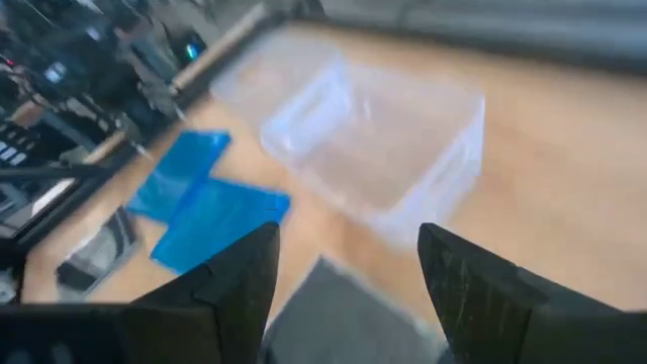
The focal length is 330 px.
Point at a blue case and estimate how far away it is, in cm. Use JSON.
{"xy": [183, 168], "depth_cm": 53.4}
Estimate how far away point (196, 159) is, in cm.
53.3
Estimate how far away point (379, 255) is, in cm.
30.2
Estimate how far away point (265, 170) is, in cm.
45.4
